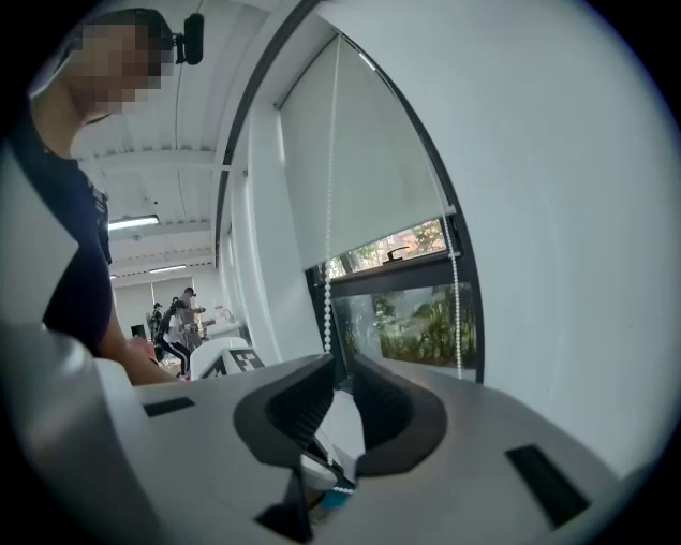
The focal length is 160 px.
Assess if the surface at (350, 159) is at a larger distance from the camera than the surface at (292, 152). Reply YES or NO. -> NO
Estimate the extra distance from the camera to the surface at (357, 344) compared with the surface at (463, 369). Report lengths in cm. Number only. -> 43.9
Camera-to-surface at (378, 181) range? Report lengths in cm. Number only. -> 49.4
